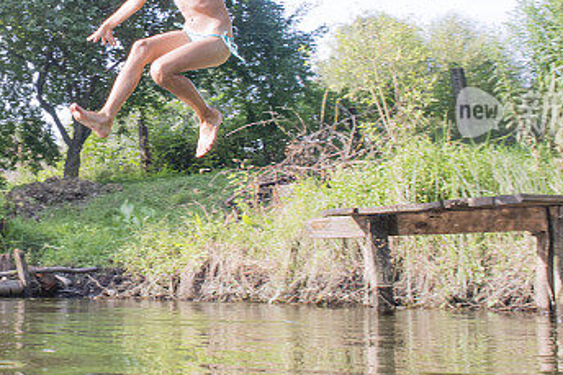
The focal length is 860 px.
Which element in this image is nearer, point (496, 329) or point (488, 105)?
point (496, 329)

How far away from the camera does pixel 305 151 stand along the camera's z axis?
1123 cm

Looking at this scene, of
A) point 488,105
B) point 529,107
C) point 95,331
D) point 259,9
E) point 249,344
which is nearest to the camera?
point 249,344

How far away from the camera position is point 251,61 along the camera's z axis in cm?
2007

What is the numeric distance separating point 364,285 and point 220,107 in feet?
40.3

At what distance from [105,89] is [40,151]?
8.78 ft

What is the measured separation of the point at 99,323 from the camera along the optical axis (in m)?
5.62

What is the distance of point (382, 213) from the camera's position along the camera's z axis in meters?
6.80

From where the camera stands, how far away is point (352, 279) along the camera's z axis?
8757mm

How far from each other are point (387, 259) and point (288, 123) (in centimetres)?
1221

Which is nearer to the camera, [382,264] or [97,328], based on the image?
[97,328]

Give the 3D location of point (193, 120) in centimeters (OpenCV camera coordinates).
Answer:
(-236, -181, 2293)

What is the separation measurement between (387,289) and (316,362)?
3904mm

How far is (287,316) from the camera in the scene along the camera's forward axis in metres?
6.65

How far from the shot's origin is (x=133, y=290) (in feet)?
35.8

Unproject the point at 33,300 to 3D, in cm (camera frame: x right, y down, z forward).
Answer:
(-301, 138, 1024)

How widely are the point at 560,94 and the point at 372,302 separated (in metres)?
3.18

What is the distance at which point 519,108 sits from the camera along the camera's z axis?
30.2 ft

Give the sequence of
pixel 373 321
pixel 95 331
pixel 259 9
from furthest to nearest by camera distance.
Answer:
pixel 259 9 → pixel 373 321 → pixel 95 331

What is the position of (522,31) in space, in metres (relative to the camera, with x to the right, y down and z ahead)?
(2.56, -1.68, 9.50)

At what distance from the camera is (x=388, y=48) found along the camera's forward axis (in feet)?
30.7

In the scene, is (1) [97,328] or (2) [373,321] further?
(2) [373,321]

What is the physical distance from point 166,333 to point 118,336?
0.35 m
